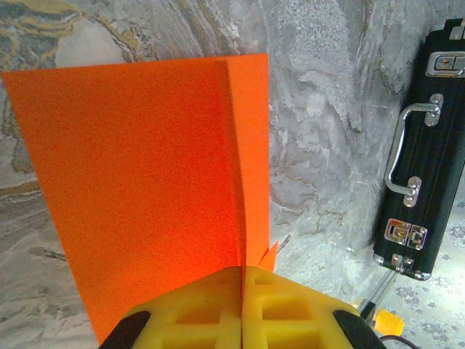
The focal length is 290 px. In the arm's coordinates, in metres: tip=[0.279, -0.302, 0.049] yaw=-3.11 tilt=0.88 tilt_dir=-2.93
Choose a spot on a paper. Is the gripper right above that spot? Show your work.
Paper: at (145, 181)
Spot straight below the gripper: (177, 247)
Offset right in the picture ≈ -0.011 m
Offset up in the picture ≈ 0.031 m
Picture right, in the arm's axes = (cos(yaw), sin(yaw)) = (cos(-3.11), sin(-3.11)) = (-1.000, -0.032)
Picture up, in the arm's axes = (-sin(yaw), cos(yaw)) = (0.032, -1.000)
Move = offset right × picture right + offset up × picture up = -0.011 × (-1.000, -0.032) + 0.031 × (0.032, -1.000) = (0.012, -0.031) m
New position = tip + move = (0.279, -0.302) + (0.012, -0.031) = (0.291, -0.333) m
Distance to move = √(0.012² + (-0.031)²) = 0.033 m
Lined up (within 0.02 m)? 0.033 ≥ 0.02, so no
